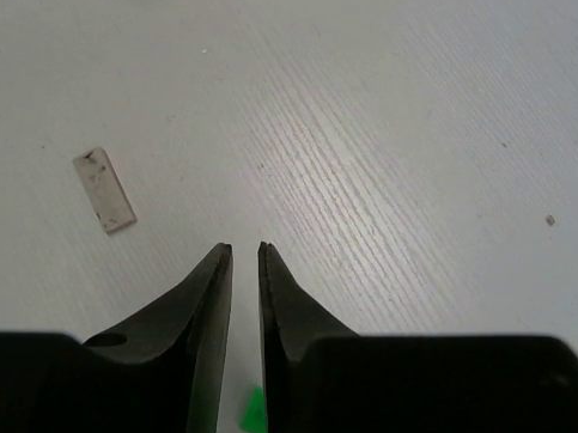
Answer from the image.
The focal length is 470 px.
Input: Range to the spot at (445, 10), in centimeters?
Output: I'd say 32.2 centimeters.
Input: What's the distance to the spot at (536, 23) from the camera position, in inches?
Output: The spot at (536, 23) sits about 12.7 inches away.
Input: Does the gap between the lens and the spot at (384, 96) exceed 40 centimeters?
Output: no
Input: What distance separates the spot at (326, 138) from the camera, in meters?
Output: 0.311 meters, roughly.
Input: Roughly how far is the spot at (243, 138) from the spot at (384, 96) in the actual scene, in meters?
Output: The distance is about 0.098 meters.
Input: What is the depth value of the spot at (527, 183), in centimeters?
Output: Around 30.8 centimeters.
